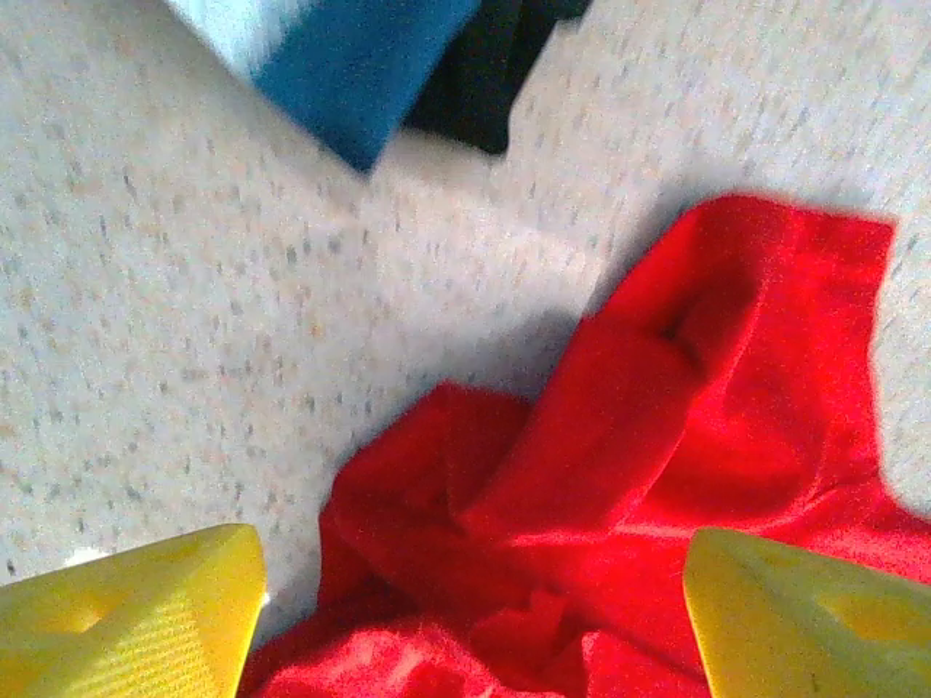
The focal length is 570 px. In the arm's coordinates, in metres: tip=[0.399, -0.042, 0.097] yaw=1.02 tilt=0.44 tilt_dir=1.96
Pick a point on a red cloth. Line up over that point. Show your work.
Red cloth: at (505, 537)
Where the gripper would land: (404, 434)
Error right in the picture ≈ 0.018 m
Error up in the picture ≈ -0.016 m
Picture right, in the arm's axes = (cos(yaw), sin(yaw)) = (cos(1.02), sin(1.02)) = (0.523, 0.852)
Picture up, in the arm's axes = (-sin(yaw), cos(yaw)) = (-0.852, 0.523)
Move = error right * picture right + error up * picture up = 0.018 * (0.523, 0.852) + (-0.016) * (-0.852, 0.523) = (0.023, 0.007) m
New position = tip + move = (0.399, -0.042) + (0.023, 0.007) = (0.422, -0.035) m
Length of the move = sqrt(0.023^2 + 0.007^2) = 0.024 m
Lined up before moving (within 0.02 m)? 0.024 >= 0.02, so no
